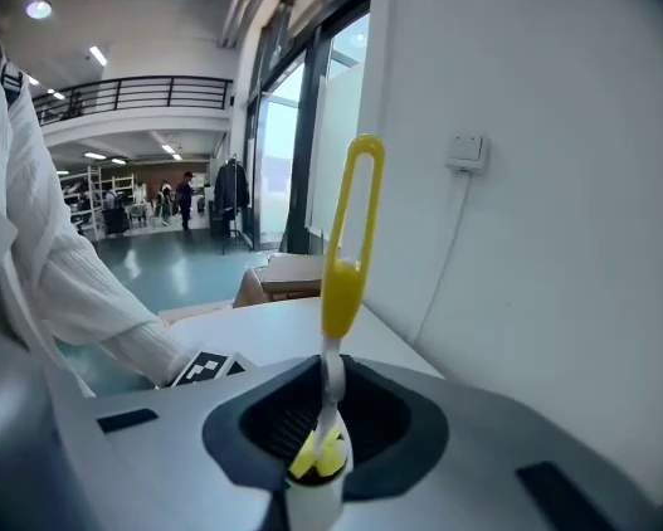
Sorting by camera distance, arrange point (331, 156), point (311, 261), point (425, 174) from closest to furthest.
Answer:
1. point (425, 174)
2. point (311, 261)
3. point (331, 156)

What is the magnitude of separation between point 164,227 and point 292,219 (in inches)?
156.04

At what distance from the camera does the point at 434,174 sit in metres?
0.395

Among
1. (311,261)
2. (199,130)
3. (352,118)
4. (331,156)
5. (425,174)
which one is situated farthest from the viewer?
(199,130)

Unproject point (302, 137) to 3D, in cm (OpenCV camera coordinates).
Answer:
(-22.4, -98.3, 128.8)

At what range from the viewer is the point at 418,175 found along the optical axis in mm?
430

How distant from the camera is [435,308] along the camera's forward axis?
442 millimetres

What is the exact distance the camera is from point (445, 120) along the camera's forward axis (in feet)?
1.097

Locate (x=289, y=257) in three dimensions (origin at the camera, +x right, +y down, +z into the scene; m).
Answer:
(-0.179, -0.035, 0.809)

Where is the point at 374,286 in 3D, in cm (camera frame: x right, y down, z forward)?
(13.9, 6.8, 60.7)

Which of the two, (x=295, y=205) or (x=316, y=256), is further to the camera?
(x=295, y=205)

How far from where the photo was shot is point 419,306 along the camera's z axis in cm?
48.1

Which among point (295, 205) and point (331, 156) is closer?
point (331, 156)

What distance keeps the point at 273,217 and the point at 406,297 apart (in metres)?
2.800

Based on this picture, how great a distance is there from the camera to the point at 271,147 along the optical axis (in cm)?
246.8

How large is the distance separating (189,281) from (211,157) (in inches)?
118.94

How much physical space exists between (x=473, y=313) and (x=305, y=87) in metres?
1.767

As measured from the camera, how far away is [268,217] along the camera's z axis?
2.896 m

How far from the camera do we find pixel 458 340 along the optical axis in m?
0.392

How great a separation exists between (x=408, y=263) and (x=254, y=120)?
127.12 inches

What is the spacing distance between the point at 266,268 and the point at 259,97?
9.657 feet

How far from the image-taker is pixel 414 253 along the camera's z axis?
47.6 cm

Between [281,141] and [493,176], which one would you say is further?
[281,141]
